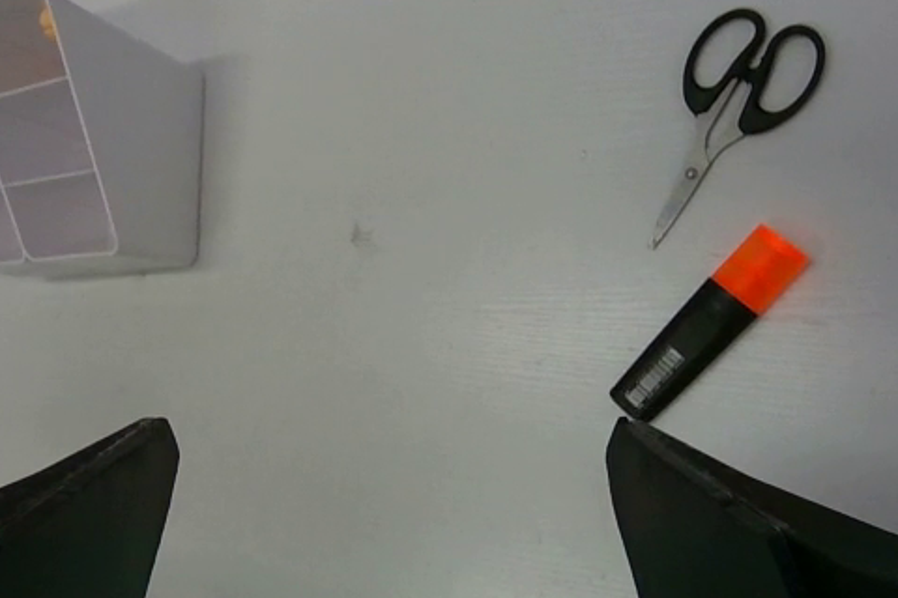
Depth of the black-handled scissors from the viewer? ~34.8 cm.
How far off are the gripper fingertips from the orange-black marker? ~24.1 cm.
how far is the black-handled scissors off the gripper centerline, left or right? Right by 15.0 cm.
